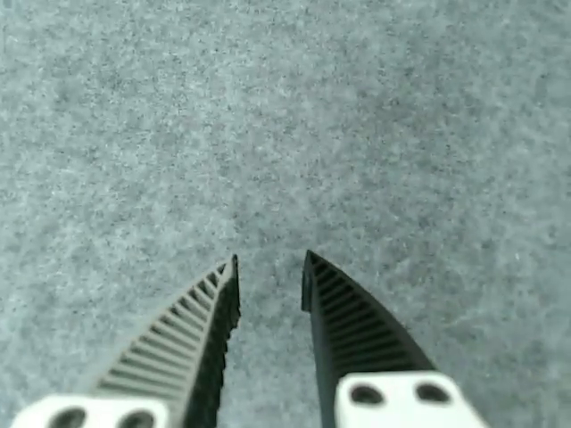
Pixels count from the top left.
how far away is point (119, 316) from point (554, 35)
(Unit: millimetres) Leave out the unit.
206
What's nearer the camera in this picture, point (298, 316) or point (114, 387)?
point (114, 387)
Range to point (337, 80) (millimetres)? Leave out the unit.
162
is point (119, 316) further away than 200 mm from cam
No.
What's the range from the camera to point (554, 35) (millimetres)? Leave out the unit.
170
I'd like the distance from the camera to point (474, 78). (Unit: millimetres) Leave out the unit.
167
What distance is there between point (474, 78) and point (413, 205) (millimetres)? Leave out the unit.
60
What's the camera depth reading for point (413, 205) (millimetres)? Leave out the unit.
158
